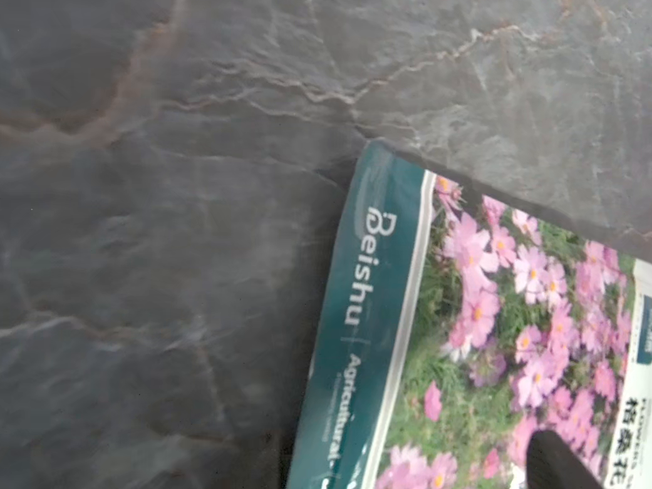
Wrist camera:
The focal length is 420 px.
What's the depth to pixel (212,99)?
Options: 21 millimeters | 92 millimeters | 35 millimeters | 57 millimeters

92 millimeters

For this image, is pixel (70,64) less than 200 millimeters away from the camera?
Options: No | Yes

Yes

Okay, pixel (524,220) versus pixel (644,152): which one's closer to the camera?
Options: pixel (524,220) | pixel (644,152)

pixel (524,220)

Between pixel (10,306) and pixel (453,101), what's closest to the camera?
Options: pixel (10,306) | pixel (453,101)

pixel (10,306)

